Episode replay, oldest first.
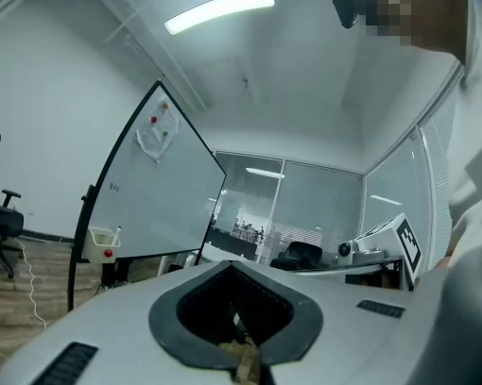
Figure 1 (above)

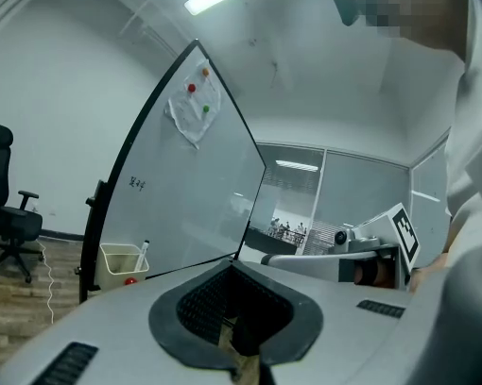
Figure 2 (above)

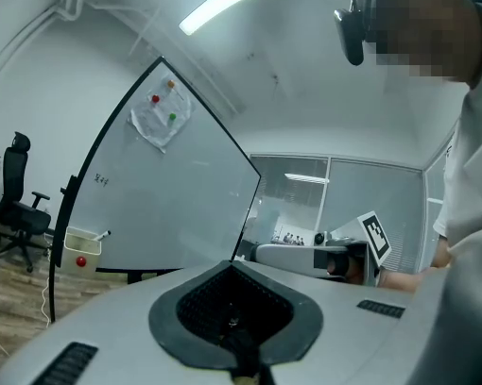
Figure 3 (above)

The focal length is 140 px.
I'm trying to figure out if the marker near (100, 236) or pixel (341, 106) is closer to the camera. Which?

the marker near (100, 236)

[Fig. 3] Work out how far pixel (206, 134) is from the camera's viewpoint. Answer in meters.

Roughly 0.723 m from the viewpoint.

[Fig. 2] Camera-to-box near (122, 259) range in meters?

Somewhere near 0.295 m.

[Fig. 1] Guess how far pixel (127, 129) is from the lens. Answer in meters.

About 0.466 m from the camera.

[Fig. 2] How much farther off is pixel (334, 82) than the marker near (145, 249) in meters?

Looks like 1.507 m.

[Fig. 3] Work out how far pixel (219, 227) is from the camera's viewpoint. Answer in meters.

That's 0.983 m.

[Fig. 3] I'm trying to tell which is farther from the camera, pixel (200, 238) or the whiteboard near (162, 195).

Pixel (200, 238) is further.

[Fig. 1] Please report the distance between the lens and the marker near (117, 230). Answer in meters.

Estimated at 0.475 m.

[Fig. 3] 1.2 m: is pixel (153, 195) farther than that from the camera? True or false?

False

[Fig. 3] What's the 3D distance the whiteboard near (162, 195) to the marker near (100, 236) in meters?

Looks like 0.303 m.

